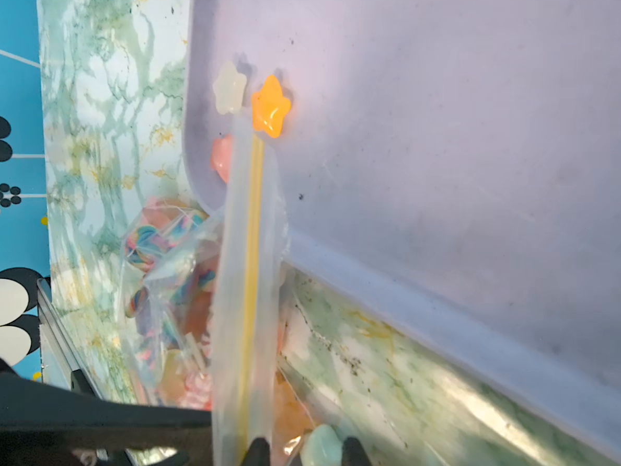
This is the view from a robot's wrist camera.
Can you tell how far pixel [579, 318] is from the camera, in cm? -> About 9.0 centimeters from the camera.
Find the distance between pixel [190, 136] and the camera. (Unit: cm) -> 18.4 centimeters.
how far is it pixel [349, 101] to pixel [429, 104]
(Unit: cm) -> ~2.9 centimeters
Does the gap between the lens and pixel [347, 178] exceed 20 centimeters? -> No
